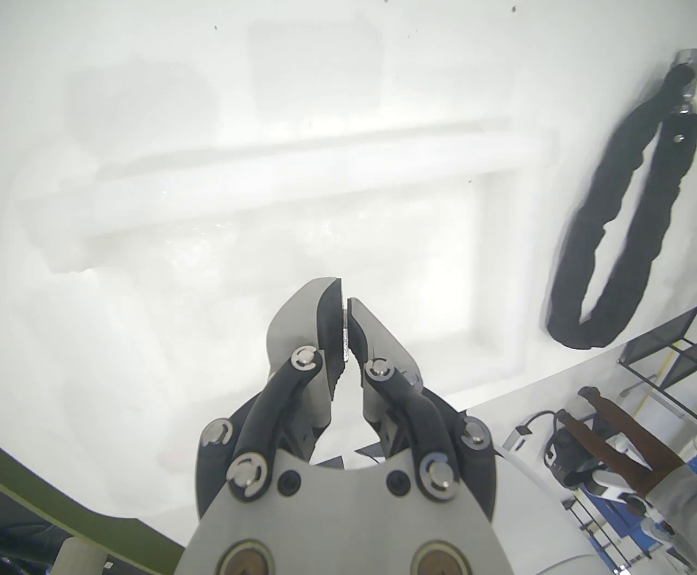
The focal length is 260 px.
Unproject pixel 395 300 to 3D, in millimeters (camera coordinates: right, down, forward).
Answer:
(38, 1, 195)

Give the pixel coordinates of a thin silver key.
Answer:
(347, 342)

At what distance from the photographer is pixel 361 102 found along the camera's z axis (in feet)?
0.464

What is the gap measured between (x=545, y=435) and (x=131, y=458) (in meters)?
2.832

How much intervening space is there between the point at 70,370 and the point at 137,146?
15.6 centimetres

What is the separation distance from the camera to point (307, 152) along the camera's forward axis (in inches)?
5.75

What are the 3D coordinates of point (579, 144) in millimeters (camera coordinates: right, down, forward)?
(179, -119, 183)

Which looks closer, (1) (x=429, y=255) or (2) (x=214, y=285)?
(2) (x=214, y=285)

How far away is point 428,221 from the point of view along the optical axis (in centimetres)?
17.4

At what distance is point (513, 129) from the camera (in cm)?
16.7

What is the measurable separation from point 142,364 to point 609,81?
0.389 metres

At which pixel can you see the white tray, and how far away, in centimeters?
[501, 262], 21.1 centimeters

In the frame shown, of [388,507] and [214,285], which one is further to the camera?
[214,285]

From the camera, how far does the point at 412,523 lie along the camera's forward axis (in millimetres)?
51

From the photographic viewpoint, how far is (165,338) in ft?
0.545

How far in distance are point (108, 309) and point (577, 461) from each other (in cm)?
296.6

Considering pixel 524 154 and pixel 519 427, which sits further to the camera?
pixel 519 427

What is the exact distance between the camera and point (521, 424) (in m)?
1.855

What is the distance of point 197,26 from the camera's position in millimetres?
111
